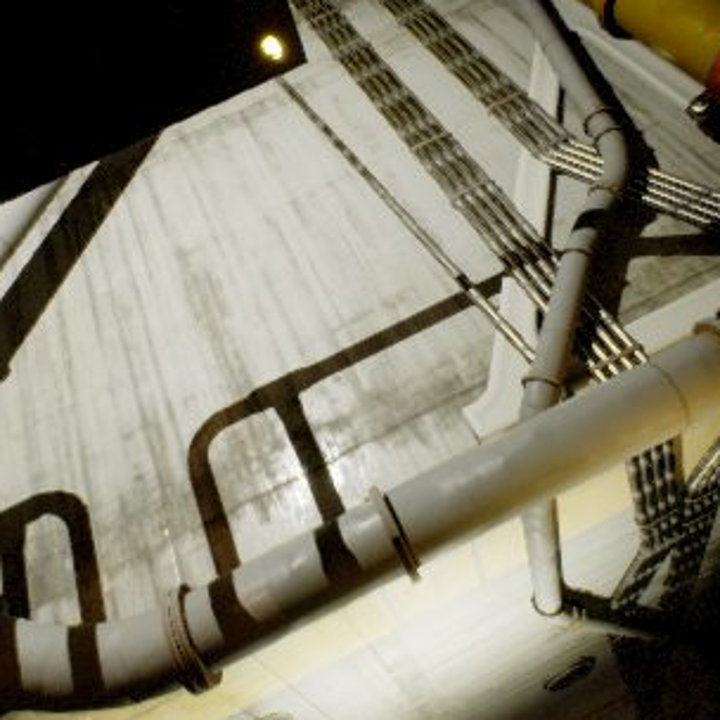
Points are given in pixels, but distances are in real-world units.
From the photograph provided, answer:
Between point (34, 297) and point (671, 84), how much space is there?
6.74 metres

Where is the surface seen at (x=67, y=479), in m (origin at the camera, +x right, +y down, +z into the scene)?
(-2.46, 0.96, 6.40)

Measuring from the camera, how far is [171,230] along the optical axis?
7.79 m

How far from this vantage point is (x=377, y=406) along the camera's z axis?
20.1ft

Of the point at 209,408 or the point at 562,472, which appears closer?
the point at 562,472

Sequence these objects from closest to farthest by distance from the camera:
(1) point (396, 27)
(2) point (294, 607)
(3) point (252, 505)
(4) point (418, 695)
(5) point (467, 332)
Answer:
(2) point (294, 607) < (3) point (252, 505) < (5) point (467, 332) < (1) point (396, 27) < (4) point (418, 695)

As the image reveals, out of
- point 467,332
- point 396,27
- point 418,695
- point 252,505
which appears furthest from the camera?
point 418,695

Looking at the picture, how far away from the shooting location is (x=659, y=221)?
650 cm

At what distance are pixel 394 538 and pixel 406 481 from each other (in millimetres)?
487

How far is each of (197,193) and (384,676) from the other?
5.48 meters

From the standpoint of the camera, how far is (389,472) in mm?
5816

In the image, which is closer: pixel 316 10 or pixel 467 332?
pixel 467 332

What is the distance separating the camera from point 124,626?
5026 millimetres

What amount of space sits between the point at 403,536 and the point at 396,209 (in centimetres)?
327

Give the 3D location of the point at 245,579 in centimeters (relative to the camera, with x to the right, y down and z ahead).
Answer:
(-74, 135, 501)

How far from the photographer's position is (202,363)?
6.75 metres

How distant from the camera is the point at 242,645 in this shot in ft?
16.2

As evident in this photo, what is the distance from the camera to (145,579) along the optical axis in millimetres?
5784

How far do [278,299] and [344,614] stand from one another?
2.77 m

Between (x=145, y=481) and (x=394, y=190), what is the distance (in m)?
3.57

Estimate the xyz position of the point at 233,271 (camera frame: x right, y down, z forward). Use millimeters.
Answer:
(-1249, -896, 7280)

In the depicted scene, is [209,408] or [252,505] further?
[209,408]

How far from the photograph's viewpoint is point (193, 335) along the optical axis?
695cm
